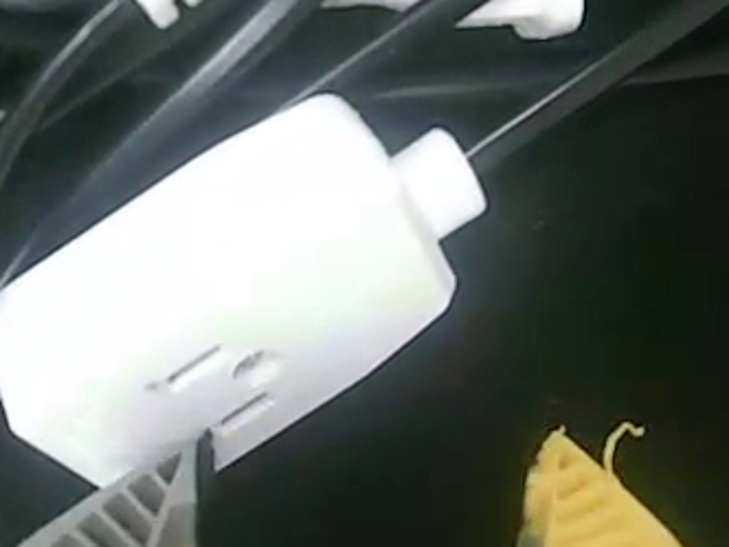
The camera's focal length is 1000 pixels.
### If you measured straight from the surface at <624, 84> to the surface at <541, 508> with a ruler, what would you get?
5.2 cm

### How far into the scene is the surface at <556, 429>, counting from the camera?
13.6 cm

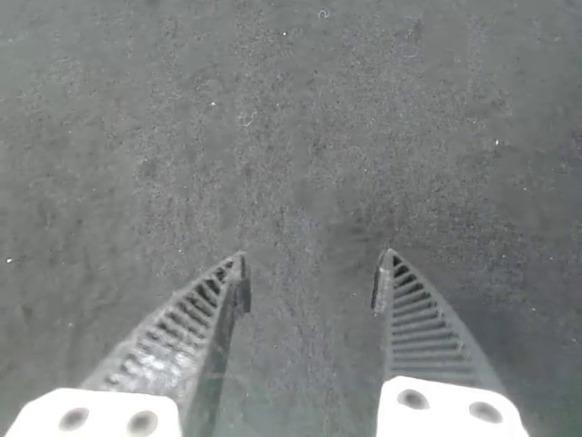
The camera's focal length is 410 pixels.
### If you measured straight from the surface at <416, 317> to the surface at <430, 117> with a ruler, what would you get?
10.0 cm

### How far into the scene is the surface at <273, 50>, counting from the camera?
19.3 cm

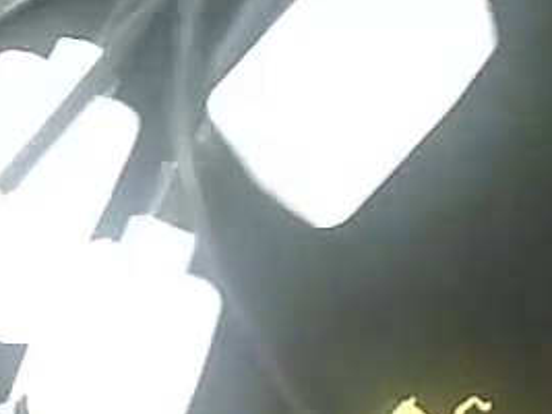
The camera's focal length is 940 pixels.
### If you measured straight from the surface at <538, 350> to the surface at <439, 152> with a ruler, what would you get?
4.4 cm

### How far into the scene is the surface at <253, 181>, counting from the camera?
18.8 cm

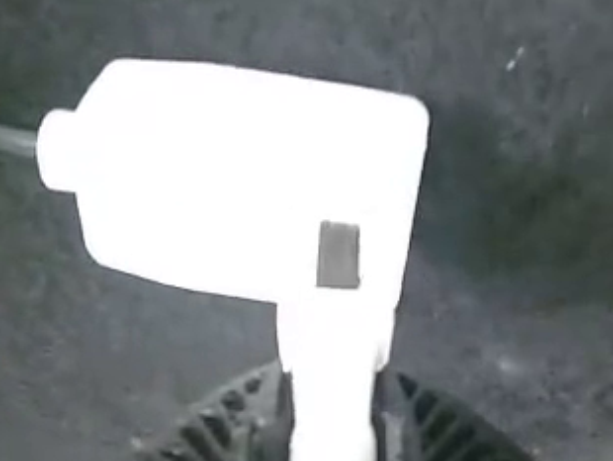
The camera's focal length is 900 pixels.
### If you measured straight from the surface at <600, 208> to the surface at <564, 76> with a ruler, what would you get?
2.4 cm

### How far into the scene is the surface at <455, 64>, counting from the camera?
12.6 cm

